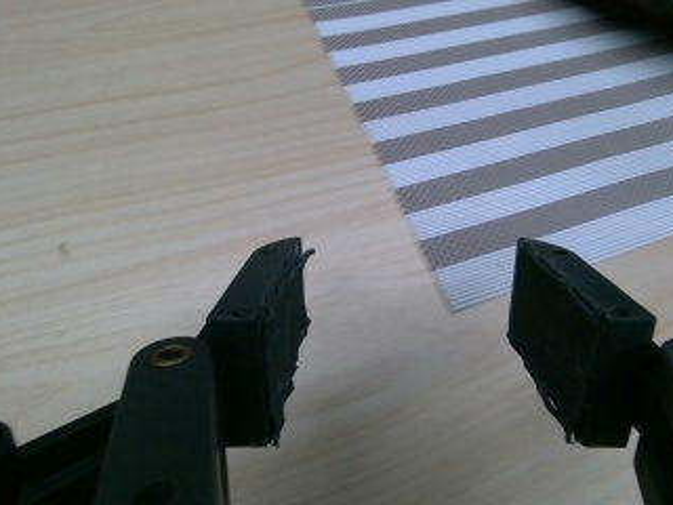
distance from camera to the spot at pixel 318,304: 137 mm
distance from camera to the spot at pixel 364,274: 141 mm
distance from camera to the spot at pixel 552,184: 158 mm
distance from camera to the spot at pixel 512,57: 195 mm
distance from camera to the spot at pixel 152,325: 135 mm
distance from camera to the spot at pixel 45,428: 121 mm
